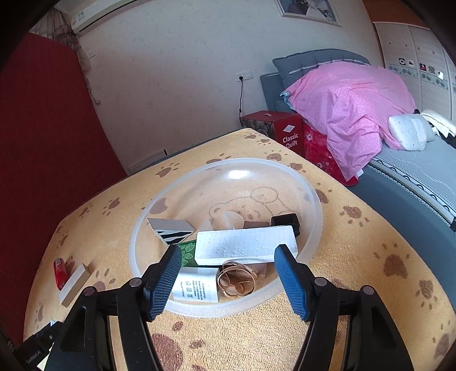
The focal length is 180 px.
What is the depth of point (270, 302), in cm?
13.2
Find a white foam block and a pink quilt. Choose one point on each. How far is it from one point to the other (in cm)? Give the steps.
White foam block: pixel (254, 245), depth ≈ 14.7 cm
Pink quilt: pixel (347, 101), depth ≈ 72.3 cm
Difference across the image ≈ 90.6 cm
Depth difference = 72.3 - 14.7 = 57.6 cm
Total distance = √(difference across the image² + depth difference²) = √(90.6² + 57.6²) = 107.4 cm
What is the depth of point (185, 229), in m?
0.217
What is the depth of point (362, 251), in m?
0.134
